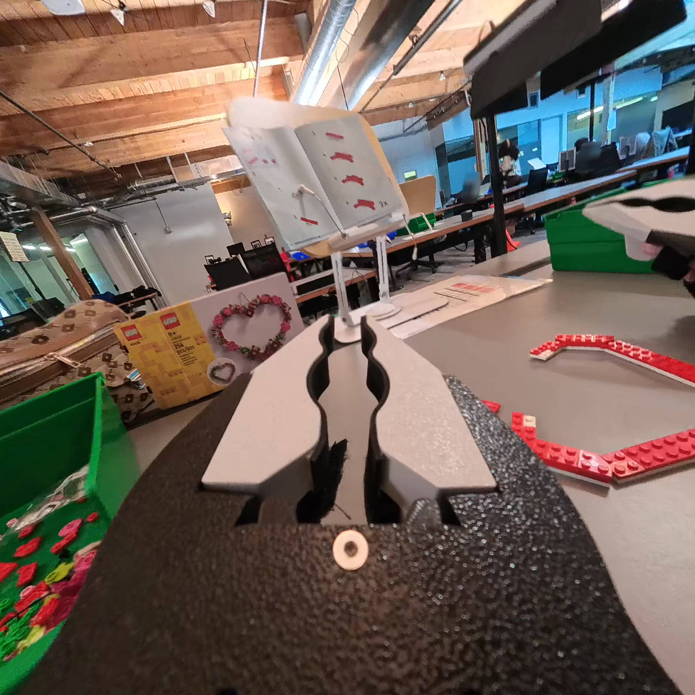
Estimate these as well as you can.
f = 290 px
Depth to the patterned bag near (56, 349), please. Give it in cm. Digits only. 39.3
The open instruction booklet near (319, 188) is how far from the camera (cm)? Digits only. 45.4
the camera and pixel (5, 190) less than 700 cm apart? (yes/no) Yes.
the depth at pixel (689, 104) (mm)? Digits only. 4424
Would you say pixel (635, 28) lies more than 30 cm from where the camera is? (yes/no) Yes.
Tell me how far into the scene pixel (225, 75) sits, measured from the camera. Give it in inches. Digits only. 168.0
